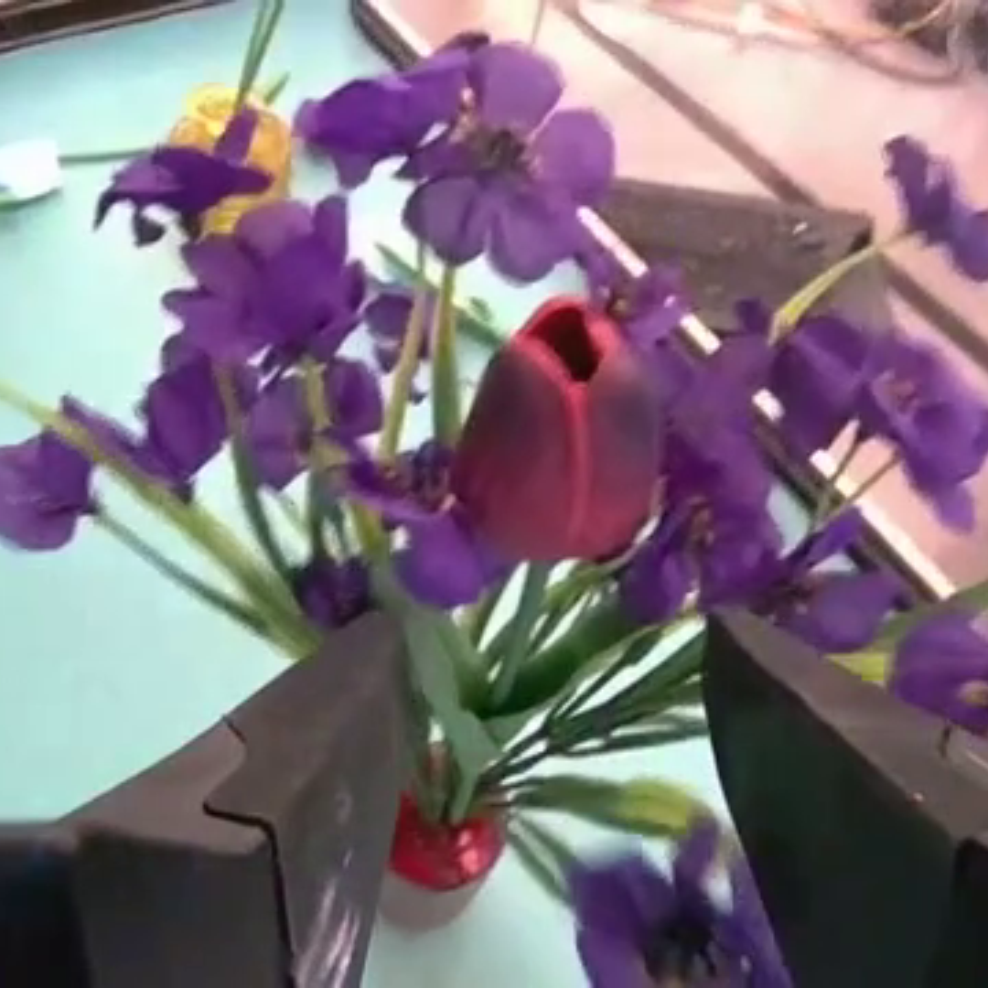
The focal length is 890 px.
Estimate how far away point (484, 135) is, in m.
0.154
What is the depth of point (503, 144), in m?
0.155
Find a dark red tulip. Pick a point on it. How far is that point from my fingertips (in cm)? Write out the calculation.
Where the fingertips would meet: pixel (564, 649), depth ≈ 10.9 cm
Dark red tulip: pixel (553, 426), depth ≈ 13.2 cm
Forward = object depth − fingertip depth = 13.2 − 10.9 = 2.3 cm
Right of the fingertips ≈ 0.1 cm
Down from the fingertips ≈ -2.9 cm
Total distance = √(forward² + right² + down²) = √(2.3² + 0.1² + (-2.9)²) = 3.7 cm
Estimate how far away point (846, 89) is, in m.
2.427
